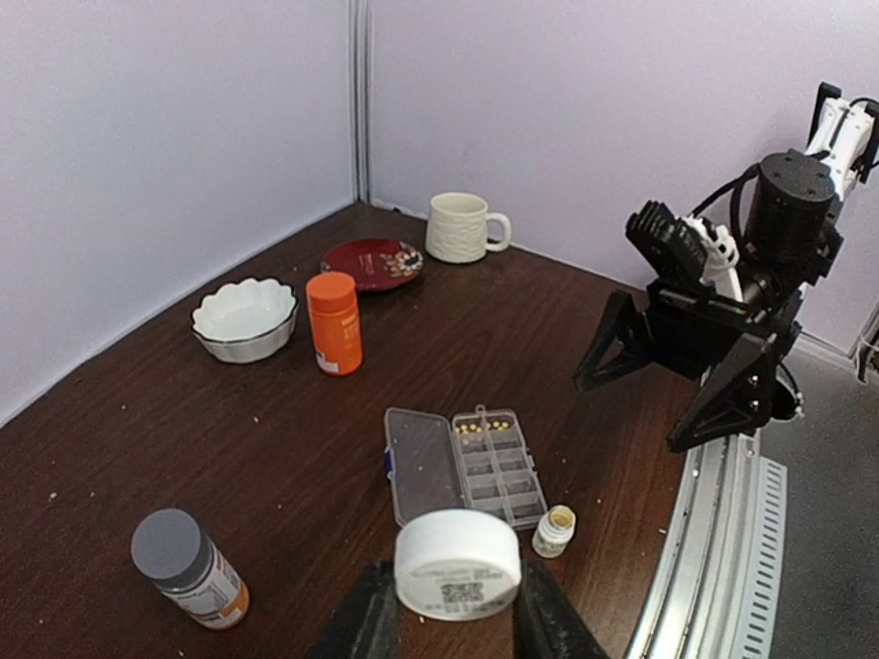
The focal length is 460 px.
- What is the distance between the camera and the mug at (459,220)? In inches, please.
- Depth: 27 in.
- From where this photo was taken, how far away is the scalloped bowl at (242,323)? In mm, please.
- Roughly 559 mm from the viewpoint.
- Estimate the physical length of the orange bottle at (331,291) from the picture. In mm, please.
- 117 mm or so.
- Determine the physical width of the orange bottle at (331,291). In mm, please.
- About 51 mm, judging by the image.
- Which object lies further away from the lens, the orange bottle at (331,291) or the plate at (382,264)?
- That would be the plate.
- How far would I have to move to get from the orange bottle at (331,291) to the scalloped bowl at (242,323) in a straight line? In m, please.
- ~0.19 m
